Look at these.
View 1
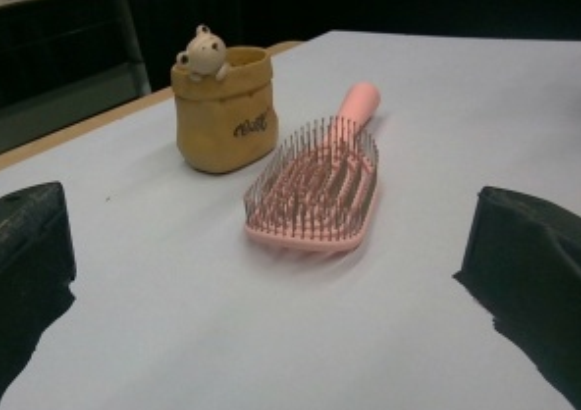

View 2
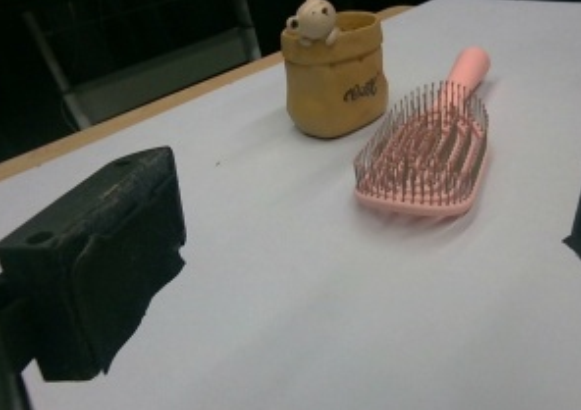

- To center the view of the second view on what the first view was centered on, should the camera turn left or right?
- right
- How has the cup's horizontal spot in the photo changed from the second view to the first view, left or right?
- left
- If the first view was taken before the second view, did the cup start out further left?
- yes
